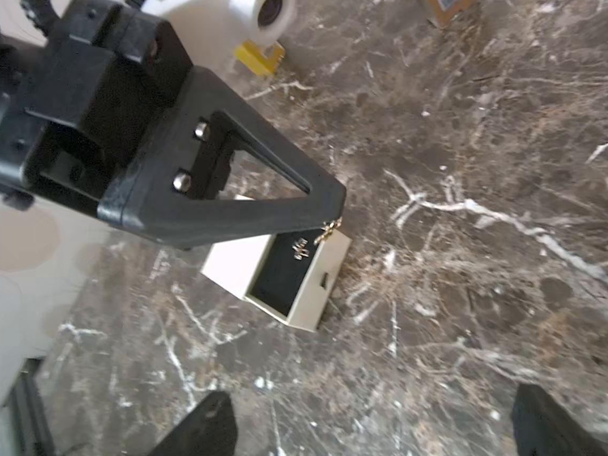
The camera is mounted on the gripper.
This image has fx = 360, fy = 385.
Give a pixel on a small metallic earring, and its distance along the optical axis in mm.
x=299, y=249, 311 millimeters
